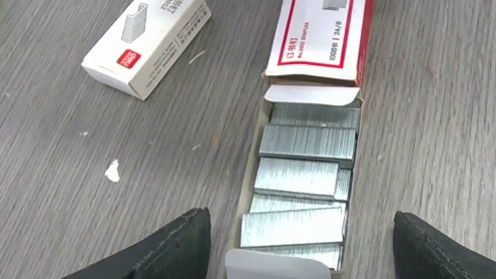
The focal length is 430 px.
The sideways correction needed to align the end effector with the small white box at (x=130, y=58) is 2.9 inches to the left.
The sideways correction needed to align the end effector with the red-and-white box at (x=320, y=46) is 0.3 inches to the right.
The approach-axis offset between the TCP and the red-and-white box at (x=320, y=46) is 2.6 inches.
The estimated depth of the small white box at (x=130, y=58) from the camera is 7.4 inches.
